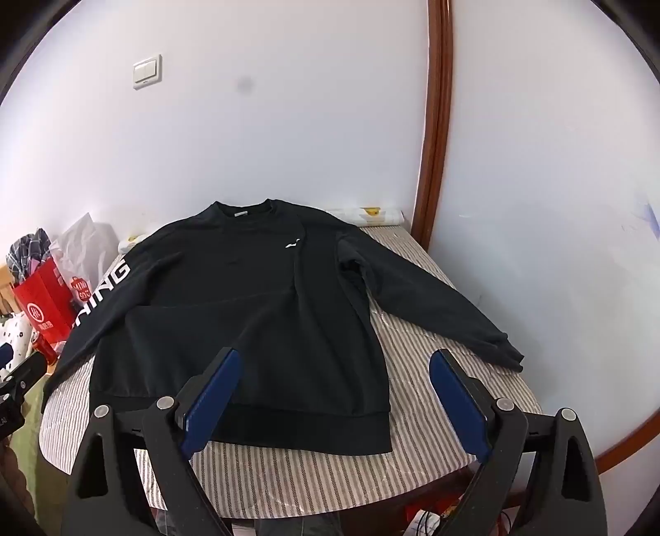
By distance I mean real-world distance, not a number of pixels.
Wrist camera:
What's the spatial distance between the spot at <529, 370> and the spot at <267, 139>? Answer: My estimate is 83 centimeters.
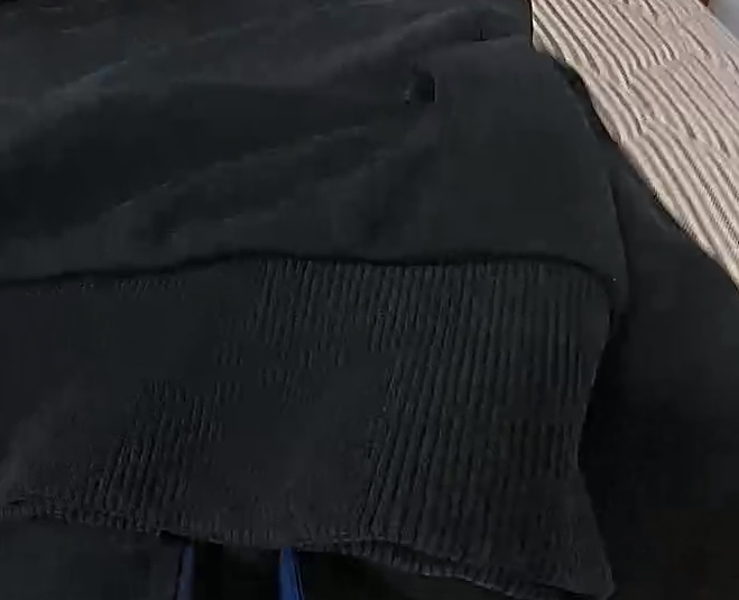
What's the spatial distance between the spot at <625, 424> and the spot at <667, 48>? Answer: My estimate is 32 centimeters.
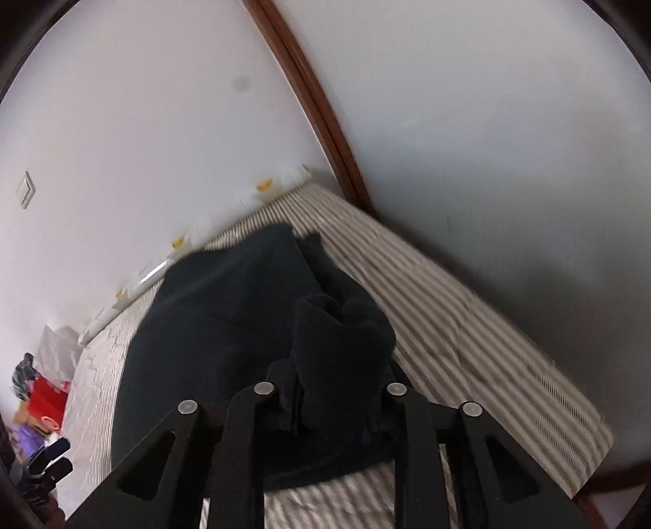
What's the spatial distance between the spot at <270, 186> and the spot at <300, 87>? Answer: My estimate is 24 centimeters.
